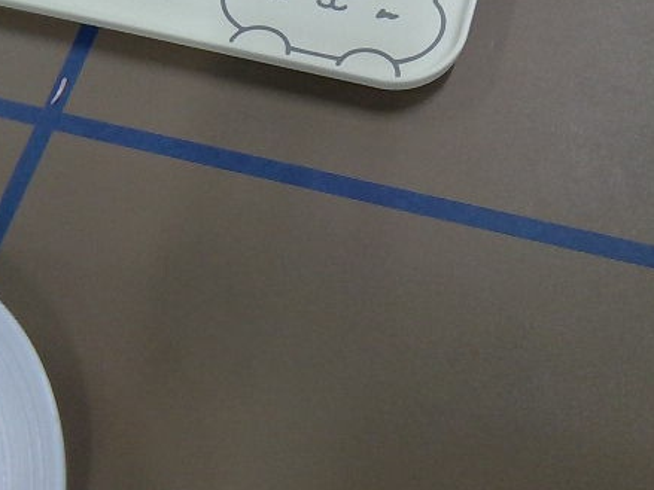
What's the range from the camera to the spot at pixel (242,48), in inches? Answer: It's roughly 13 in from the lens.
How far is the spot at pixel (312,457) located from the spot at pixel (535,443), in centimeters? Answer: That's roughly 9 cm.
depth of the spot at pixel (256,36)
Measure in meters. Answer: Roughly 0.34 m.
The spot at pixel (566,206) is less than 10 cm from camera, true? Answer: no
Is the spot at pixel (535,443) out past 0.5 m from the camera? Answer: no
